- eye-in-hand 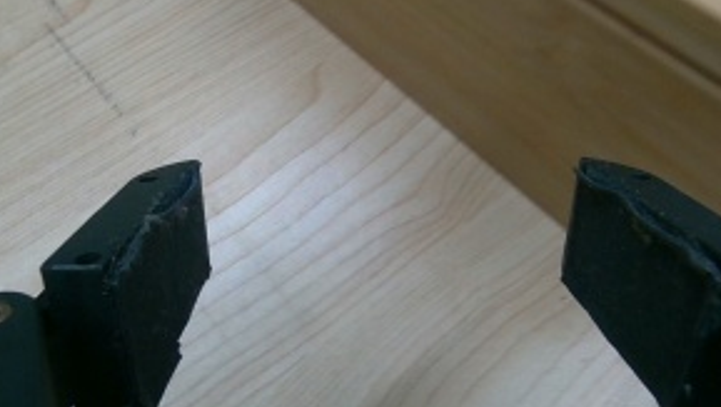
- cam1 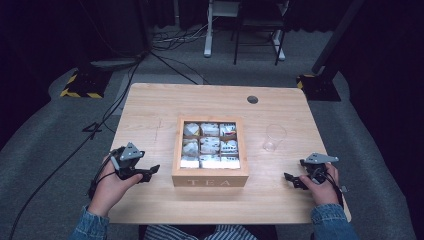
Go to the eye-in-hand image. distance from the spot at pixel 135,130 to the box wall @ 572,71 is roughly 5.8 inches
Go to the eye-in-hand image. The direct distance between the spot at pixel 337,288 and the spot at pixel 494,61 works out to 3.2 inches.
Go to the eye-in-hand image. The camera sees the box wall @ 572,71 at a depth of 5.5 inches.
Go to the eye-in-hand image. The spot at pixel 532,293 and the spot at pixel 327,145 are 3.3 inches apart.
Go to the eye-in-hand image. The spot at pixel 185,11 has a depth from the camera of 8.9 inches.
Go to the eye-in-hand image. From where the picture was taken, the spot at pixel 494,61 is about 6.2 inches away.
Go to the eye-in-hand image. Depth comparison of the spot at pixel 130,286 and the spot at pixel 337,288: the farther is the spot at pixel 337,288.
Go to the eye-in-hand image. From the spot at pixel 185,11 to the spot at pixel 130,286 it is 7.2 inches.
